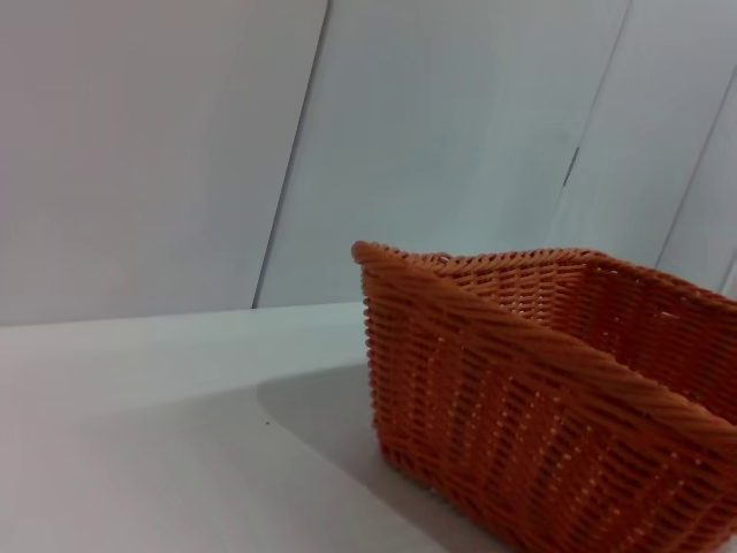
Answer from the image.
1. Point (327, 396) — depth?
429 mm
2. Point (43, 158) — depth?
370 mm
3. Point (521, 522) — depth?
311 mm
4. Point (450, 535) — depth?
326 mm
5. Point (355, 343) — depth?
524 mm
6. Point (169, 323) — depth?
462 mm
